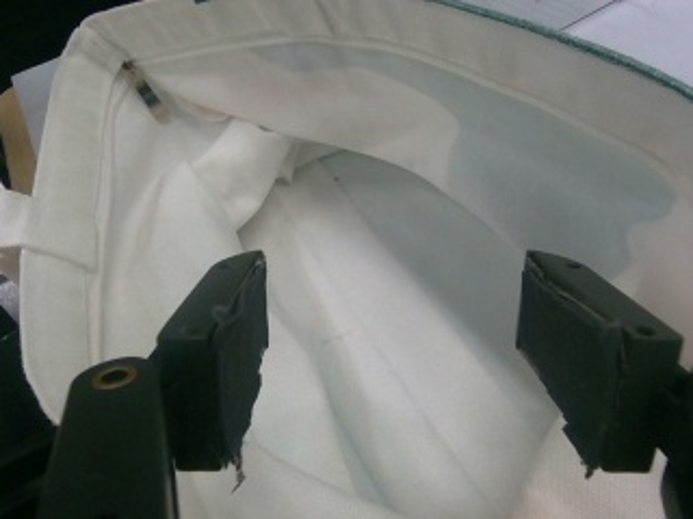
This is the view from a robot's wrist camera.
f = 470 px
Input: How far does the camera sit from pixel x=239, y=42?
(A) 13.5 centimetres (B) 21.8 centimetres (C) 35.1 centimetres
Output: B
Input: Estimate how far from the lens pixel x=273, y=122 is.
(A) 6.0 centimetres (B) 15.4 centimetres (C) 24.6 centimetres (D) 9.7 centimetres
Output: C
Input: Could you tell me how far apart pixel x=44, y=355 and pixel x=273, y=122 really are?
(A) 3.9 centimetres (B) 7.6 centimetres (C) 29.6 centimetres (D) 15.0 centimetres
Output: D
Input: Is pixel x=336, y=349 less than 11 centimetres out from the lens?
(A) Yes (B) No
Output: B
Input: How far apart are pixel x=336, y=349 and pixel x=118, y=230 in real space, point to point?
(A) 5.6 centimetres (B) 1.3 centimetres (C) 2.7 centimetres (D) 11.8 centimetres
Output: D
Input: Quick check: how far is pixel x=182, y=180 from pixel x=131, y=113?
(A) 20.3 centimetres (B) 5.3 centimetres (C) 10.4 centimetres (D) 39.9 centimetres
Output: B
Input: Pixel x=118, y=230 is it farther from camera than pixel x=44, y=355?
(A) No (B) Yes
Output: B
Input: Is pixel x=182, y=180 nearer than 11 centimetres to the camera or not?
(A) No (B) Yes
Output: A
